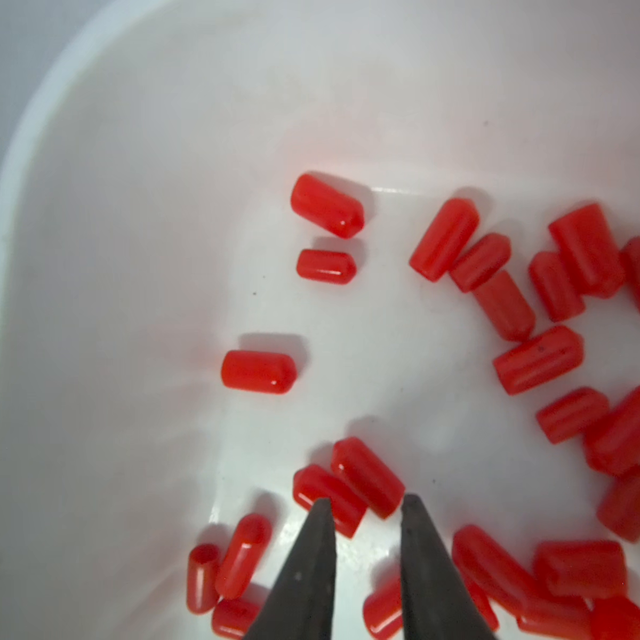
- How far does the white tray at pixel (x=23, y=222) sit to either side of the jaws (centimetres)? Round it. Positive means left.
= +6
